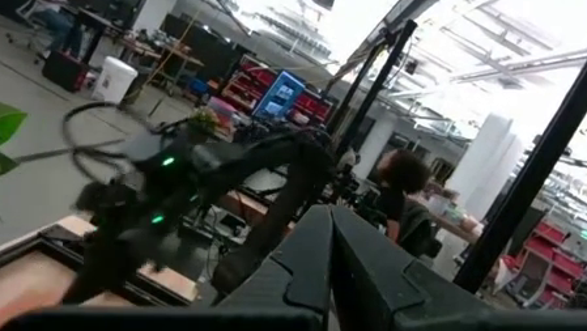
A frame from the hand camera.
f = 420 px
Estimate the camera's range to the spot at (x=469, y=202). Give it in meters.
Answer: About 4.03 m
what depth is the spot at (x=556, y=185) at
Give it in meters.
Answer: About 4.34 m
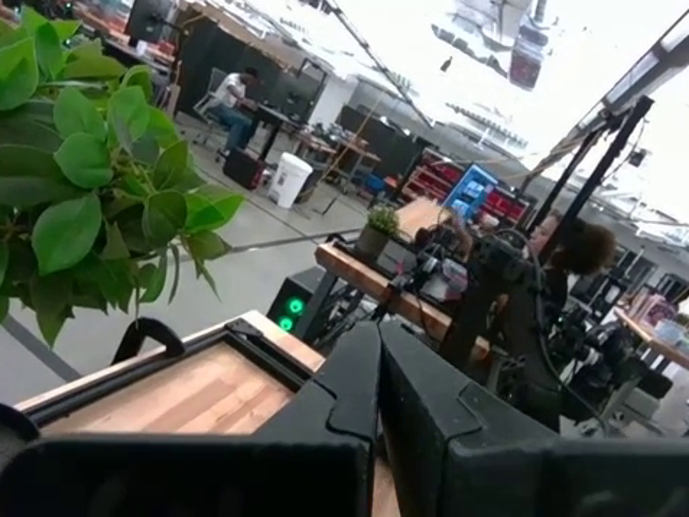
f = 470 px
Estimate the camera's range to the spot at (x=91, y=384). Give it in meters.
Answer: About 0.58 m
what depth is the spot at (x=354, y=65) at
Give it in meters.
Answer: About 4.56 m
